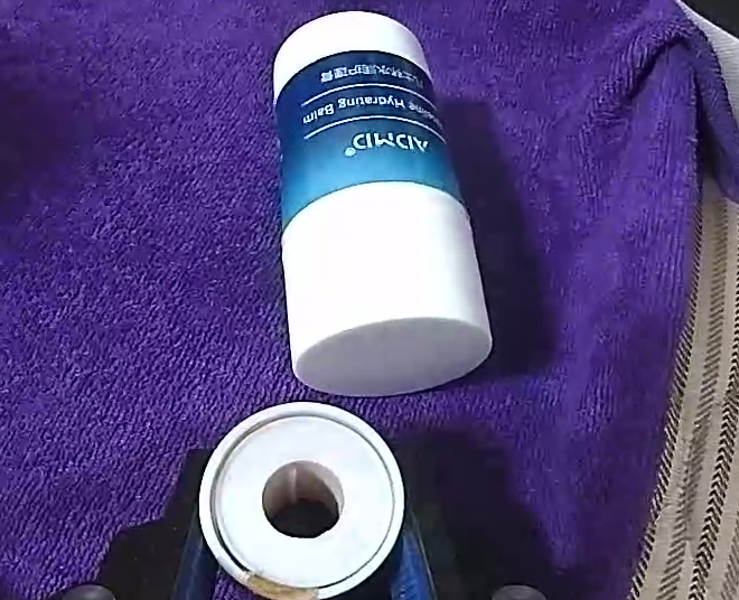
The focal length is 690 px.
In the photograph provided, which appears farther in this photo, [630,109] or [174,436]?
[630,109]

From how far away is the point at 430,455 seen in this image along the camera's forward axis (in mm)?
132

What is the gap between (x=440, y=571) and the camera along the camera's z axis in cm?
8.5

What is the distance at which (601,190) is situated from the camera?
156mm

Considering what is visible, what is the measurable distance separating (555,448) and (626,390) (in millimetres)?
24

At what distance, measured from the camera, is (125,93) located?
0.169 metres

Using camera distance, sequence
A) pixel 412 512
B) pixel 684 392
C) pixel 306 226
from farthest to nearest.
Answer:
pixel 684 392 > pixel 306 226 > pixel 412 512

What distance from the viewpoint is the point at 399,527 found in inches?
3.79

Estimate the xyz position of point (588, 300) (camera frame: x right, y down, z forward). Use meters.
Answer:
(0.046, 0.000, 0.140)

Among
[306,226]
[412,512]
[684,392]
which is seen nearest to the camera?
[412,512]

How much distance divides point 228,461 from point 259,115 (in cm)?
9.8

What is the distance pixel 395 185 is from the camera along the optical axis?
4.65 inches

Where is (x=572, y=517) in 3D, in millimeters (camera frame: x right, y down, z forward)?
(33, 35, 105)

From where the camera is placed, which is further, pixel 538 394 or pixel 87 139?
pixel 87 139

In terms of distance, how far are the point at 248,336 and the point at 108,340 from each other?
30 millimetres

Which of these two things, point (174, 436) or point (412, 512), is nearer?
point (412, 512)

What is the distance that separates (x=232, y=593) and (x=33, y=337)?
69 mm

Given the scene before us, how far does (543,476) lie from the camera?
0.129m

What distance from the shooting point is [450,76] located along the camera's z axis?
0.176 meters

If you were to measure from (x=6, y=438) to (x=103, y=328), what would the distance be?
0.104 feet

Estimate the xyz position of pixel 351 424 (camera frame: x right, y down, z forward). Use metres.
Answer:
(-0.003, 0.019, 0.103)

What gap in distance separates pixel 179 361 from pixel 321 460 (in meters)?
0.050

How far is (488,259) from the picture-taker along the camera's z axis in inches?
6.03
